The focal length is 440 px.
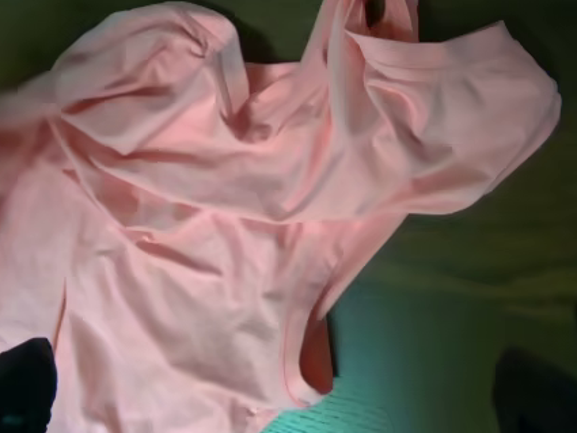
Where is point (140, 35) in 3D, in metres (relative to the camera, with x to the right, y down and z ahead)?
(-0.124, -0.151, 0.362)

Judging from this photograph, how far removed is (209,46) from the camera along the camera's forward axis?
347 millimetres

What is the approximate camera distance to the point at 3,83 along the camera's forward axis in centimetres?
40.0

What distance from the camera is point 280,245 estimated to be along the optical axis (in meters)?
0.33

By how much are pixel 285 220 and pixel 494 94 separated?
0.524ft

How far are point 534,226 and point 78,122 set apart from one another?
1.201 feet

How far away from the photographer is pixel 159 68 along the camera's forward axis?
1.174ft

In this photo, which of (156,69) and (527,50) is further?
(156,69)

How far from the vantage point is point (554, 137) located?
28.8 cm

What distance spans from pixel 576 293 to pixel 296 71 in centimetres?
24.2

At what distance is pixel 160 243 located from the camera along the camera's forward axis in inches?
14.09

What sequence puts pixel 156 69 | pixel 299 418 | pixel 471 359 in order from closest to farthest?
1. pixel 471 359
2. pixel 299 418
3. pixel 156 69

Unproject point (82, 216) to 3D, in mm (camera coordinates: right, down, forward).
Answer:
(-180, 0, 377)

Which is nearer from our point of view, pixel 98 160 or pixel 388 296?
pixel 388 296

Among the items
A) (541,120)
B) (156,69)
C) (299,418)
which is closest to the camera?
(541,120)

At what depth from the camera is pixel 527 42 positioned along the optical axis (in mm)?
292

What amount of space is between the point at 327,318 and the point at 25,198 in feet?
0.96

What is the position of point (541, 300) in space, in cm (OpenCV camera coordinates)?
(16.4, 5.5, 29.0)

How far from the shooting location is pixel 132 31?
0.36 m

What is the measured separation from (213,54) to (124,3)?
0.10 m

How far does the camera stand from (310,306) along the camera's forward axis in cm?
32.7

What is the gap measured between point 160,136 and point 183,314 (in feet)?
0.48

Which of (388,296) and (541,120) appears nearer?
(541,120)
